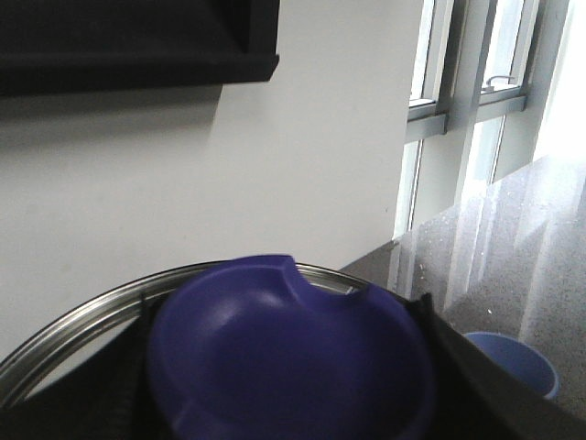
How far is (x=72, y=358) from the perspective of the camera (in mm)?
188

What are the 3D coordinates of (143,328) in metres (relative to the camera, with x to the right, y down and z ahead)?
(-0.030, 0.025, 0.090)

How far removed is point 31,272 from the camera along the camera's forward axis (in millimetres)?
359

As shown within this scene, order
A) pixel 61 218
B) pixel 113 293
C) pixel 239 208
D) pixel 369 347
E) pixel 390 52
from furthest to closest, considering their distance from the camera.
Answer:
1. pixel 390 52
2. pixel 239 208
3. pixel 61 218
4. pixel 113 293
5. pixel 369 347

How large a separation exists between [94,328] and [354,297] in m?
0.124

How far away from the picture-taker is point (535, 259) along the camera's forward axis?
0.765 m

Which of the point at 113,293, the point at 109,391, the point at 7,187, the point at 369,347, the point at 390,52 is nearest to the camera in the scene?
the point at 109,391

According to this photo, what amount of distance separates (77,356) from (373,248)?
63.3cm

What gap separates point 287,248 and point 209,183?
17.2 cm

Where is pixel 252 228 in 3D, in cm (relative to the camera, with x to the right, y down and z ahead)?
(-4.9, 3.2, 53.9)

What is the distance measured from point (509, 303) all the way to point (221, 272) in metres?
0.637

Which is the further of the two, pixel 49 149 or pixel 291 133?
pixel 291 133

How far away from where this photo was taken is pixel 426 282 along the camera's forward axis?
68.3cm

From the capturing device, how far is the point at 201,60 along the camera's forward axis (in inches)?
13.59

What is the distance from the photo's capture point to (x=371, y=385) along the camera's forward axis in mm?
91

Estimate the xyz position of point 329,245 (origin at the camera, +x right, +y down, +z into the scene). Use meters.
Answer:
(0.053, 0.065, 0.671)

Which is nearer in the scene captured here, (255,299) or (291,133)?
(255,299)

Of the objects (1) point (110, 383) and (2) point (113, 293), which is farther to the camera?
(2) point (113, 293)

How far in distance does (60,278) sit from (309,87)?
337 mm

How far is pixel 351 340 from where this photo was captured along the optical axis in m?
0.098

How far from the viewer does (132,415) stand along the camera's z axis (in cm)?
7.3

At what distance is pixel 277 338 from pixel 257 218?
44.4 cm

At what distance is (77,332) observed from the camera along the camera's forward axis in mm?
177
